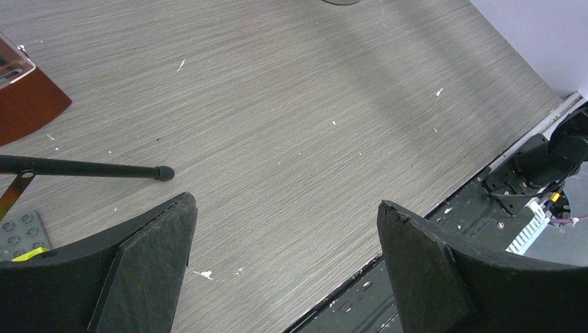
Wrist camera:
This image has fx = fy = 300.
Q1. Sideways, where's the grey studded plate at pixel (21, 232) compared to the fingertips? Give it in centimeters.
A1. 27.3 centimeters to the left.

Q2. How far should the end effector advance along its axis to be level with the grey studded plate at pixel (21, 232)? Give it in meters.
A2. 0.062 meters.

